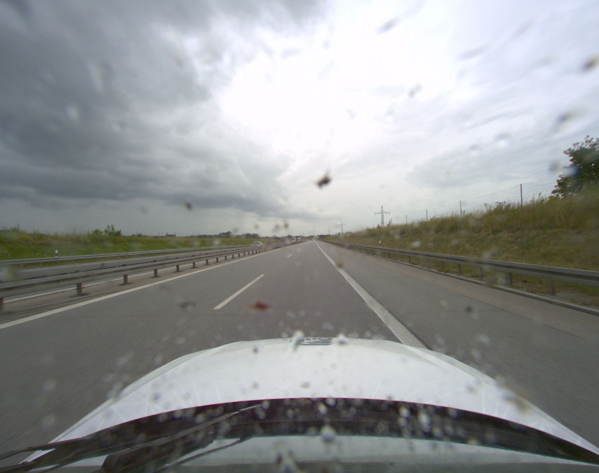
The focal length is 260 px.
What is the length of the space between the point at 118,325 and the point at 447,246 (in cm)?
1526

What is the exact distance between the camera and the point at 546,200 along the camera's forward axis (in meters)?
11.4

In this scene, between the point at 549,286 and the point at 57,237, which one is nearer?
the point at 549,286

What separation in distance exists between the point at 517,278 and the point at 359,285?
15.6 feet

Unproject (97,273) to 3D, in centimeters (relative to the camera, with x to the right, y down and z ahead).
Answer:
(-643, 116, 864)

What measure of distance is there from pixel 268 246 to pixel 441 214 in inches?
1167

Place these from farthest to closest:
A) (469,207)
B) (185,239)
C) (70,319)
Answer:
(185,239) > (469,207) > (70,319)

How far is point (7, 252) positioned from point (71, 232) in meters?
7.37

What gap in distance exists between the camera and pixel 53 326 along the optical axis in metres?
4.97

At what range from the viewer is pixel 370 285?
8.56m

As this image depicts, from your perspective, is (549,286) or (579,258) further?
(579,258)

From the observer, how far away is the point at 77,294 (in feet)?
29.0

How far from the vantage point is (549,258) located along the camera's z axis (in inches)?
313

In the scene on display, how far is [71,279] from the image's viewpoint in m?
7.73

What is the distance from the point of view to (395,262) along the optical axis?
16520 mm

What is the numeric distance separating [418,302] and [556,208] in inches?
345

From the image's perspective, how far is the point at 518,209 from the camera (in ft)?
39.8

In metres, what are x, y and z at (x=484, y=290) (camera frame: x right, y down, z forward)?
(5.28, 1.51, 7.31)

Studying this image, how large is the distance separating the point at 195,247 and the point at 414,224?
1620 inches

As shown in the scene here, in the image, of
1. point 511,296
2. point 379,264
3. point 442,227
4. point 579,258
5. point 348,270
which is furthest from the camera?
point 442,227

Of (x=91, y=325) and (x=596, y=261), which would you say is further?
(x=596, y=261)

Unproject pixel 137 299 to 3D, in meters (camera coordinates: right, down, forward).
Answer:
(-4.29, 1.67, 7.14)

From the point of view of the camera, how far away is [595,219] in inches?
314
